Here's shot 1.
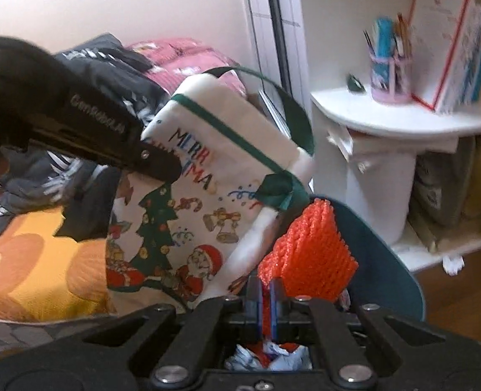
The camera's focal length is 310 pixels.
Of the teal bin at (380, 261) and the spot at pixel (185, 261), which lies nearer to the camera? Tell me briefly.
Closer: the spot at pixel (185, 261)

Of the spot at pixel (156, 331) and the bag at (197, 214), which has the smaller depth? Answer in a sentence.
The spot at pixel (156, 331) is closer to the camera.

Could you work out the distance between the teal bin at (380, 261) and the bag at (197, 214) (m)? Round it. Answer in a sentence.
My estimate is 0.20 m.

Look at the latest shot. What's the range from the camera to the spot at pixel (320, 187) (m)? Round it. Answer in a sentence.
It's 0.88 m away.

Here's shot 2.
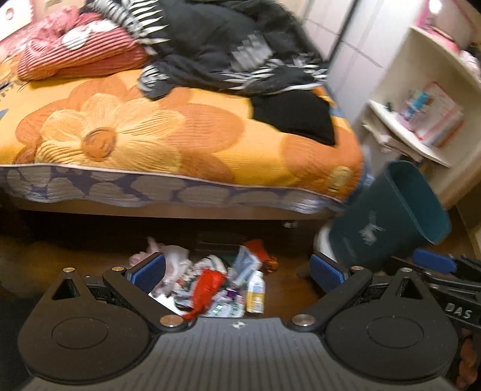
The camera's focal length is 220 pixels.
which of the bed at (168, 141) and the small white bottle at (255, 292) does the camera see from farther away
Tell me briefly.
The small white bottle, by depth.

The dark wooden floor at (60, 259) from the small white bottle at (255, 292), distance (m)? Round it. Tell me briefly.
Close to 0.63 m.

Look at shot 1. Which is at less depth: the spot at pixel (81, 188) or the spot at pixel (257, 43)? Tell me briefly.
The spot at pixel (81, 188), by the look of it.

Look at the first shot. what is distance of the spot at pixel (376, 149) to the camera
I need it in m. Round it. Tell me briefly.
Roughly 0.60 m from the viewpoint.

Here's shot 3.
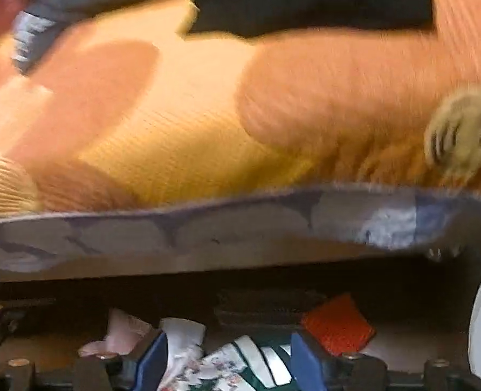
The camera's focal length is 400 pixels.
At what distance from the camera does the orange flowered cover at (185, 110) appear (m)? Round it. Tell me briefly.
Roughly 0.31 m.

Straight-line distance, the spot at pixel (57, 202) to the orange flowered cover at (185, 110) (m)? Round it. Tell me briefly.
Close to 0.15 m.

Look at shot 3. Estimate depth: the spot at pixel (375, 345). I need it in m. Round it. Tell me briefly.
Looks like 0.52 m.

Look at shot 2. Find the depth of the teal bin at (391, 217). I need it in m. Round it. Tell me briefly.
About 0.40 m.

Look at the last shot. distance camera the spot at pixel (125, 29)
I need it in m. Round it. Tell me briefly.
Close to 0.40 m.

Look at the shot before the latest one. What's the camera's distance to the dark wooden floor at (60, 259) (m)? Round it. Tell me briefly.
0.54 m, roughly.

